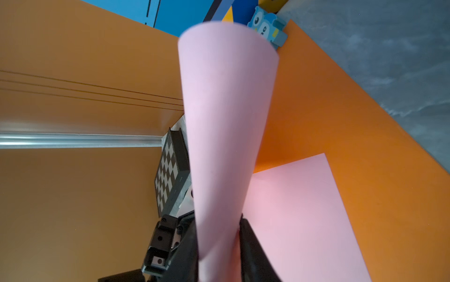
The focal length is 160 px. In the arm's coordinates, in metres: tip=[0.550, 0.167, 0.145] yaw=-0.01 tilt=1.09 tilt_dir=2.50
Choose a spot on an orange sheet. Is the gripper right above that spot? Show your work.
Orange sheet: at (392, 182)
Going straight down, the gripper lands at: (325, 197)
Error right in the picture ≈ 0.050 m
Error up in the picture ≈ 0.021 m
Picture right, in the arm's axes = (cos(yaw), sin(yaw)) = (cos(-0.01), sin(-0.01)) = (1.000, -0.010)
Picture up, in the arm's axes = (-sin(yaw), cos(yaw)) = (0.010, 1.000)
Move = error right · picture right + error up · picture up = 0.050 · (1.000, -0.010) + 0.021 · (0.010, 1.000) = (0.050, 0.021) m
Goal = tip + move = (0.550, 0.167) + (0.050, 0.021) = (0.600, 0.188) m
Distance to move = √(0.050² + 0.021²) = 0.054 m
Lined up (within 0.02 m)? 0.054 ≥ 0.02, so no
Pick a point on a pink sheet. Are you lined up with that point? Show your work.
Pink sheet: at (294, 209)
Going straight down, the gripper lands at: (325, 197)
Error right in the picture ≈ -0.036 m
Error up in the picture ≈ -0.022 m
Picture right, in the arm's axes = (cos(yaw), sin(yaw)) = (cos(-0.01), sin(-0.01)) = (1.000, -0.010)
Picture up, in the arm's axes = (-sin(yaw), cos(yaw)) = (0.010, 1.000)
Move = error right · picture right + error up · picture up = -0.036 · (1.000, -0.010) + (-0.022) · (0.010, 1.000) = (-0.036, -0.022) m
Goal = tip + move = (0.550, 0.167) + (-0.036, -0.022) = (0.514, 0.145) m
Distance to move = √((-0.036)² + (-0.022)²) = 0.042 m
Lined up (within 0.02 m)? 0.042 ≥ 0.02, so no
